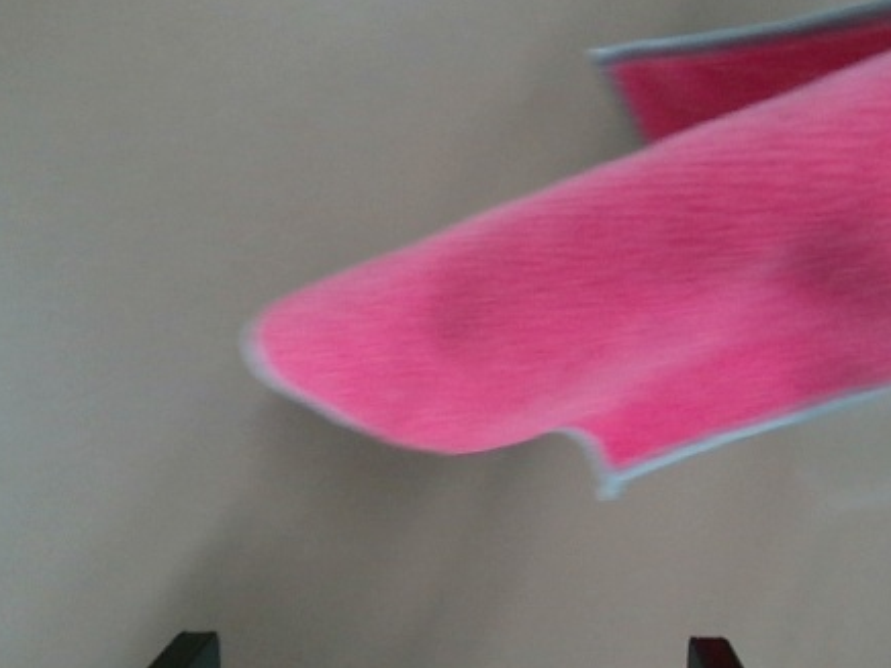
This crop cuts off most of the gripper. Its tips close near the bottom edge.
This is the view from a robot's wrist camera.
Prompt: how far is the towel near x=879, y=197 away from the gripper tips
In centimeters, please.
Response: 17.5 cm

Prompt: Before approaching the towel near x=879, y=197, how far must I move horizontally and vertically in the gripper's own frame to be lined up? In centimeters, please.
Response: right by 12.0 cm; up by 10.2 cm

